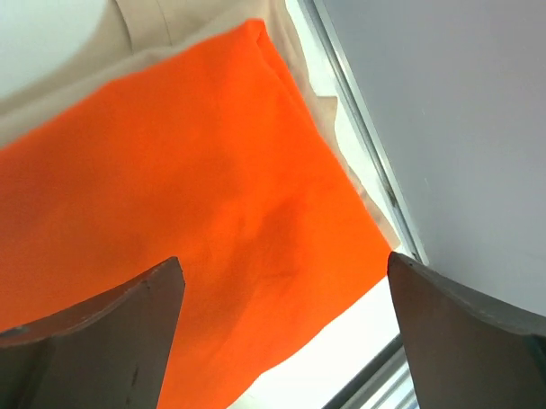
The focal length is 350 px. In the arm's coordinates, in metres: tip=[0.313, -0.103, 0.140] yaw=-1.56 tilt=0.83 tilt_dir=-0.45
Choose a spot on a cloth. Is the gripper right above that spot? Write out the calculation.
Cloth: at (158, 29)
Going straight down, the gripper lands at: (205, 215)
Gap right in the picture ≈ -0.031 m
Gap up in the picture ≈ 0.137 m
Picture right, in the arm's axes = (cos(yaw), sin(yaw)) = (cos(-1.56), sin(-1.56)) = (0.011, -1.000)
Picture up, in the arm's axes = (-sin(yaw), cos(yaw)) = (1.000, 0.011)
Move = gap right × picture right + gap up × picture up = -0.031 × (0.011, -1.000) + 0.137 × (1.000, 0.011) = (0.137, 0.033) m
Target = tip + move = (0.313, -0.103) + (0.137, 0.033) = (0.450, -0.070) m
Length of the move = √(0.137² + 0.033²) = 0.141 m
Lined up (within 0.02 m)? 0.141 ≥ 0.02, so no
